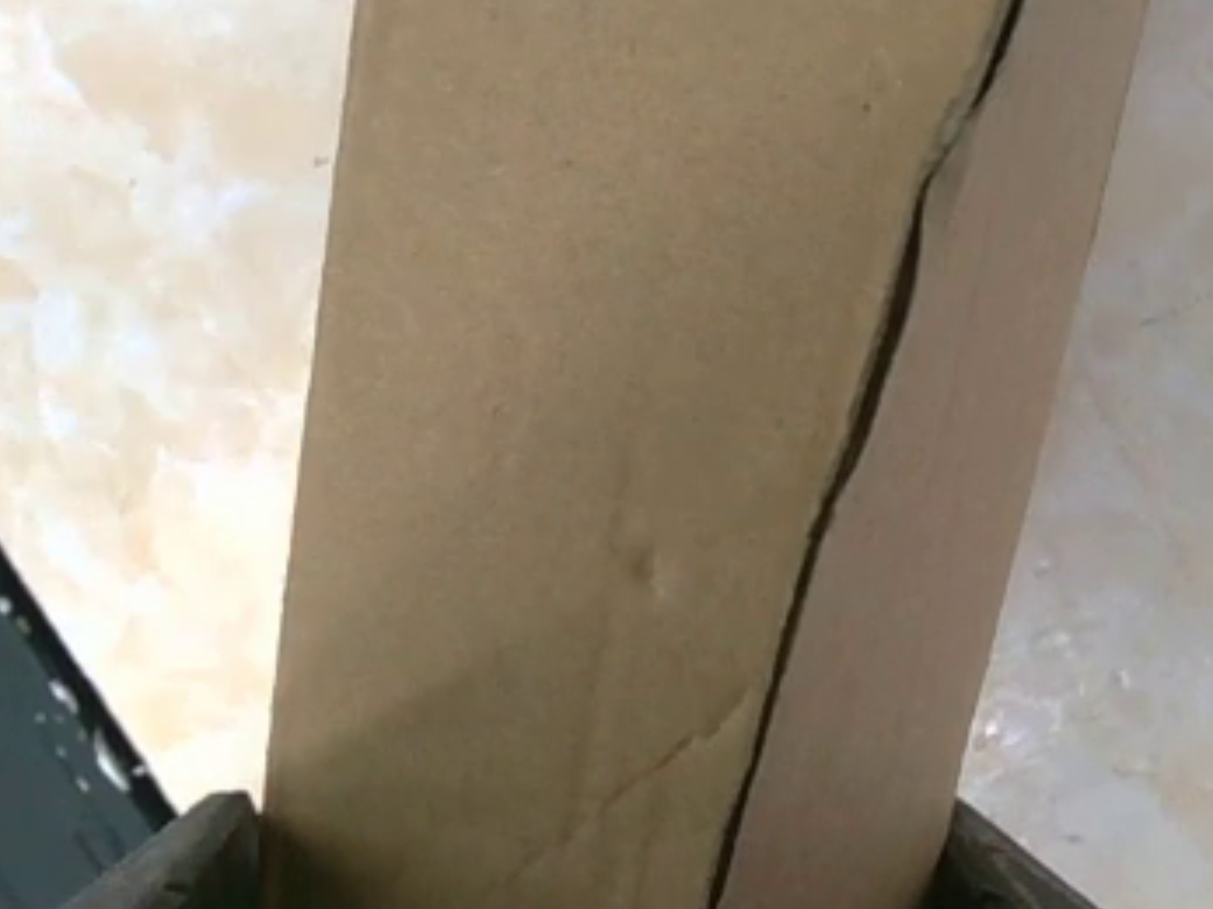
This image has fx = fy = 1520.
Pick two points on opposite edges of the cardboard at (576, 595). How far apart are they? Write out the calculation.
True size ≈ 6.3 cm
Opposite edges: (294, 562), (988, 644)
Size in the image = √((988 - 294)² + (644 - 562)²) = 699 px
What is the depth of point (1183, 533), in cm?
30.0
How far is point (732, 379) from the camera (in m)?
0.115
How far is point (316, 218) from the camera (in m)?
0.309
